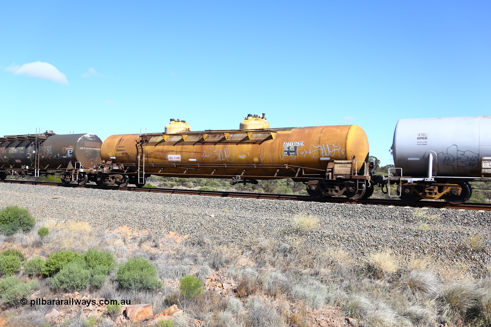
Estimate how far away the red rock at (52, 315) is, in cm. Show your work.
Edge pixels: (47, 319), (57, 311)
True span ≈ 22.4 cm
Span in the image = √((57 − 47)² + (319 − 311)²) = 13 px
Focal length ≈ 380 px
Depth = focal length × true span / span in the image = 380 × 22.4 / 13 = 654.8 cm
